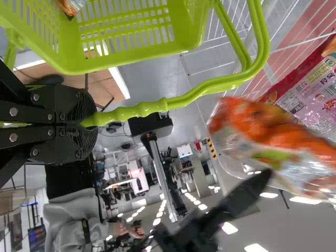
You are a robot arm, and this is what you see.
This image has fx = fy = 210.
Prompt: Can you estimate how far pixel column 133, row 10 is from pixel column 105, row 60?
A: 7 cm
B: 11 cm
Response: B

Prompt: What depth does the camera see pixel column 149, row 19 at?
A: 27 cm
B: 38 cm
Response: B

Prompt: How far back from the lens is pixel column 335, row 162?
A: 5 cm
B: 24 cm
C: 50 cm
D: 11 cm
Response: B

